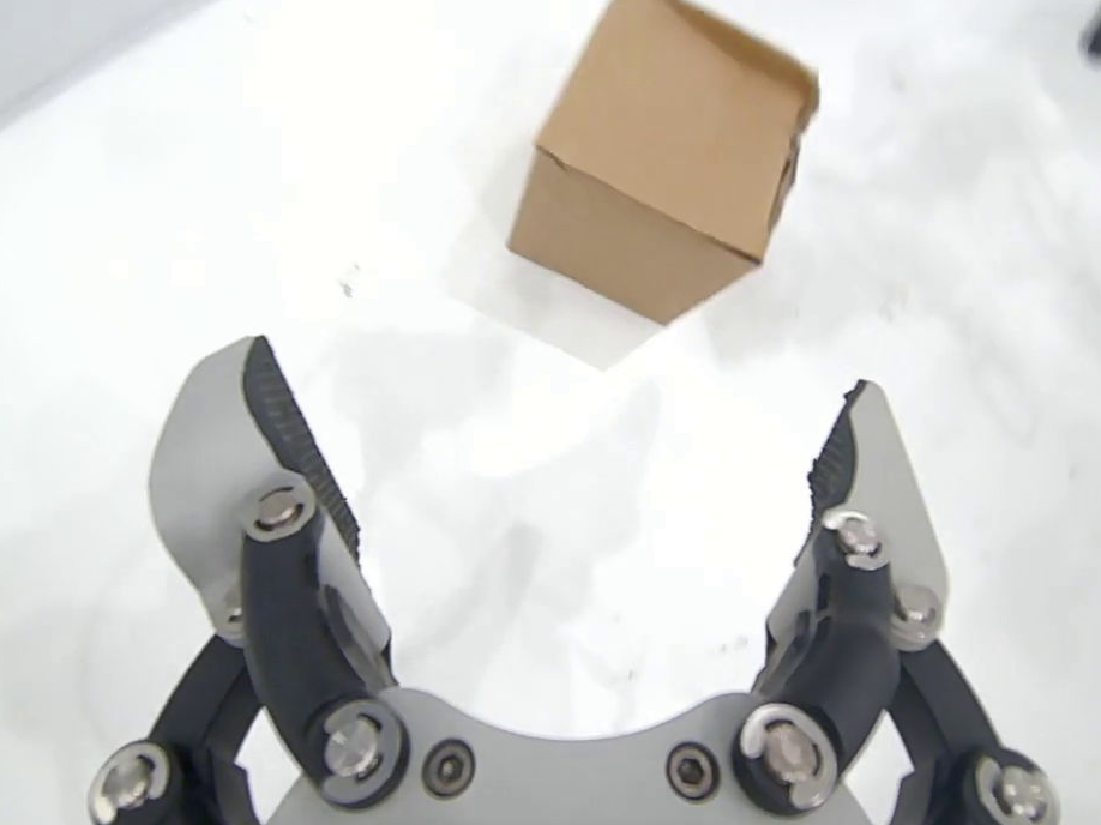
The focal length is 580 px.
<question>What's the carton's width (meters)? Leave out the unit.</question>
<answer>0.082</answer>
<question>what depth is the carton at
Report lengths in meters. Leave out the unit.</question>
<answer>0.187</answer>
